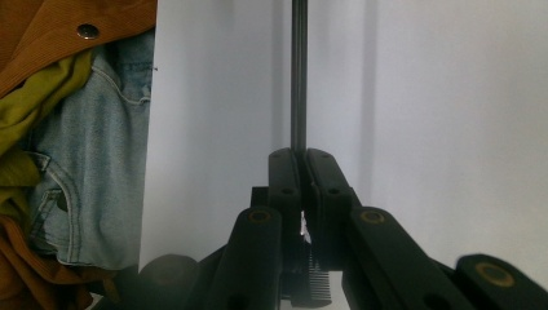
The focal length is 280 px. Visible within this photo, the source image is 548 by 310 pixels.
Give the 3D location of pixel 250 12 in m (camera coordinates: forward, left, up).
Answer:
(0.163, 0.014, 0.083)

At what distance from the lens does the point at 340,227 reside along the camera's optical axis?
0.250ft

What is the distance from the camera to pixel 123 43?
0.857 ft

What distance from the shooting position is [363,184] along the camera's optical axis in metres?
0.15

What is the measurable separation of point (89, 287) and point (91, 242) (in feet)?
0.49

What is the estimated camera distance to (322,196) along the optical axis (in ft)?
0.25

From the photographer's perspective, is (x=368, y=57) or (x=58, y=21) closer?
(x=368, y=57)

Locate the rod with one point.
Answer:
(297, 78)

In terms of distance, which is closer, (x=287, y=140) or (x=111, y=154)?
(x=287, y=140)

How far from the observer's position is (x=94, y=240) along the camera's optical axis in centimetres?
25.1

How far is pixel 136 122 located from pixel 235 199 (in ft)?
0.48

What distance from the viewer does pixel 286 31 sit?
0.16 m

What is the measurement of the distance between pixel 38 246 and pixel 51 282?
0.04 meters

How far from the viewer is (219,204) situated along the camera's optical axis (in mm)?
168

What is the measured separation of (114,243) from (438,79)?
28.6 cm

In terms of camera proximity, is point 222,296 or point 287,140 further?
point 287,140

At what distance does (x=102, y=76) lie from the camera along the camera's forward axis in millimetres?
232

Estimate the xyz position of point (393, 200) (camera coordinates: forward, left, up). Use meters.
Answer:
(0.152, -0.065, -0.025)
